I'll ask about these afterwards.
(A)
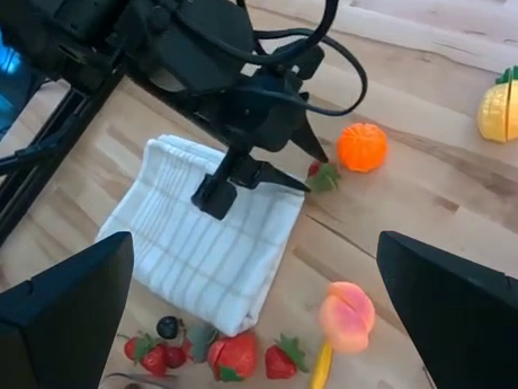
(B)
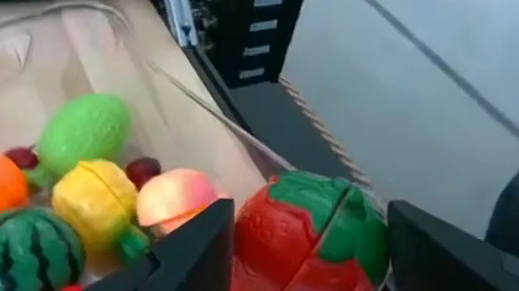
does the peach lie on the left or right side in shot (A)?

right

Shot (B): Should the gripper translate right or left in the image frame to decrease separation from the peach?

left

